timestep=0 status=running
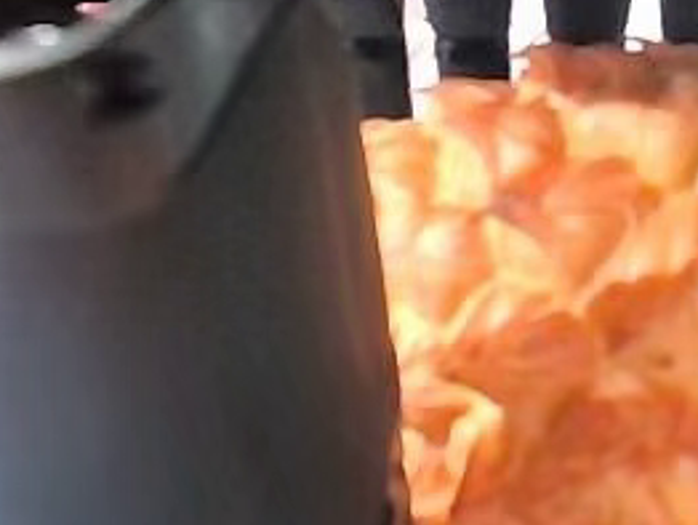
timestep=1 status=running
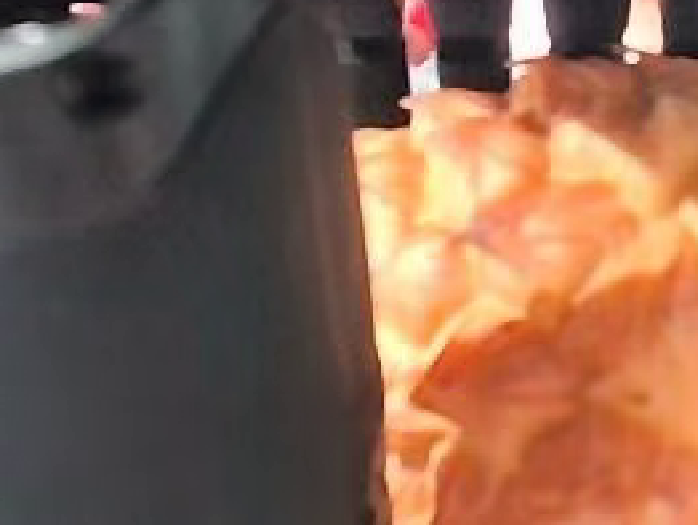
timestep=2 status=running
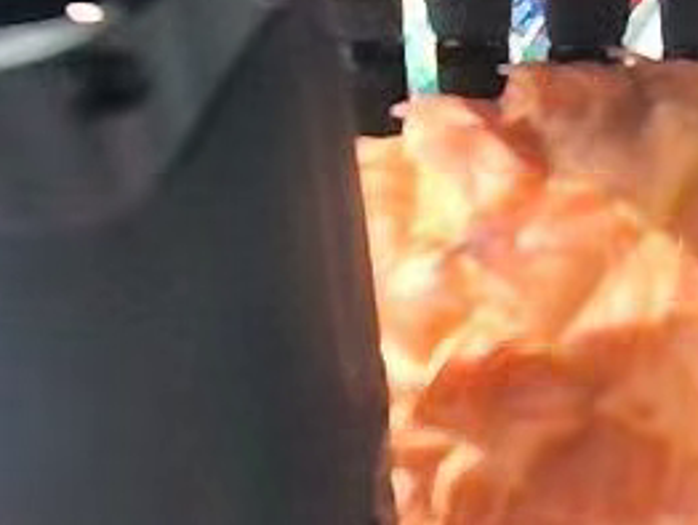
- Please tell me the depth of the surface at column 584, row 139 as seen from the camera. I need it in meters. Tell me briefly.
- The camera is 0.102 m from the surface at column 584, row 139.
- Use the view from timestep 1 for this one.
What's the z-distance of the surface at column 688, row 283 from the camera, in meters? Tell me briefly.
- The camera is 0.092 m from the surface at column 688, row 283.
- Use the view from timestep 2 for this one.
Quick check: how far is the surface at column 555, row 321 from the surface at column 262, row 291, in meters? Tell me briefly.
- Straight line: 0.047 m.
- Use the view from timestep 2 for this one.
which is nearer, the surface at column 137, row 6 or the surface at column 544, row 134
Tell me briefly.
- It looks like the surface at column 137, row 6 is nearer.
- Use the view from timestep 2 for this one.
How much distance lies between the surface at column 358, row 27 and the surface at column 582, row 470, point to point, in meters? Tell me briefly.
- roughly 0.063 m
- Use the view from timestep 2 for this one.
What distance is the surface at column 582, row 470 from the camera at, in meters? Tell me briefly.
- Roughly 0.092 m from the viewpoint.
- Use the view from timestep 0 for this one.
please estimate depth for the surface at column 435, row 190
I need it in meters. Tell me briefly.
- The depth is 0.107 m.
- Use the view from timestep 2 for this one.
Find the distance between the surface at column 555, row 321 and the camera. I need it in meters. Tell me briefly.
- Estimated at 0.095 m.
